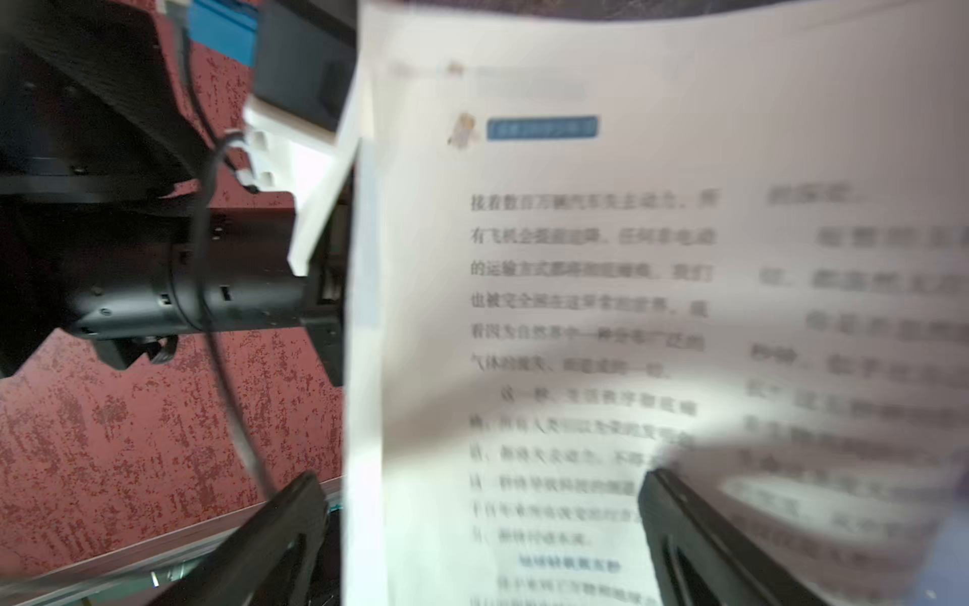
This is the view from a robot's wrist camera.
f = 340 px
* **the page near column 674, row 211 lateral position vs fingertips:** right by 48 mm
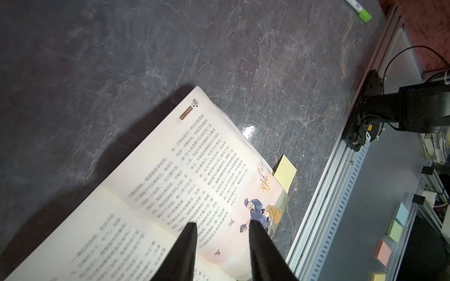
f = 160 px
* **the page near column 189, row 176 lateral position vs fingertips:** left by 44 mm
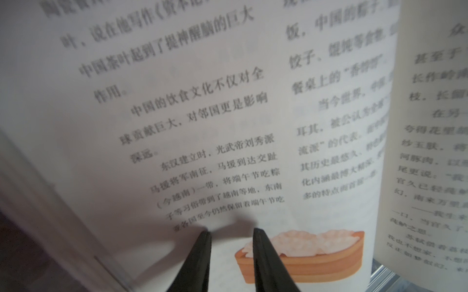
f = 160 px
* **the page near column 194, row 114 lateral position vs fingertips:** left by 15 mm
